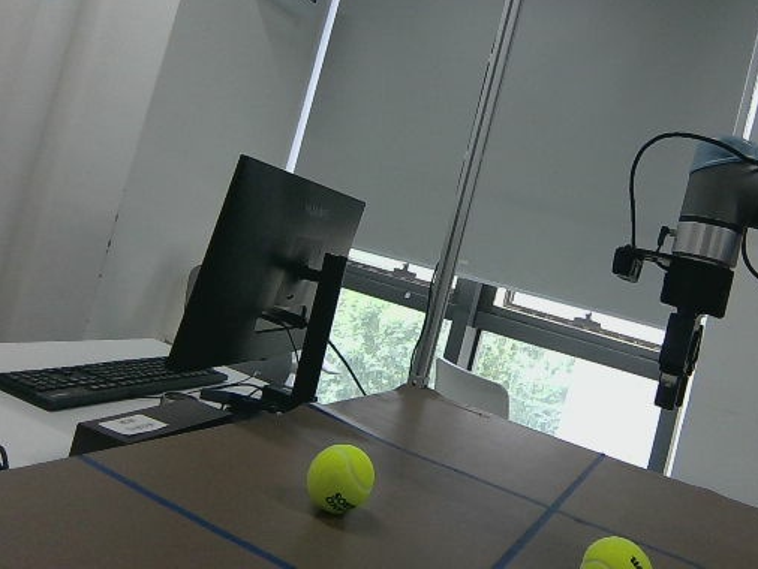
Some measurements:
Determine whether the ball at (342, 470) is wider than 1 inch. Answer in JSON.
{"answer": true}

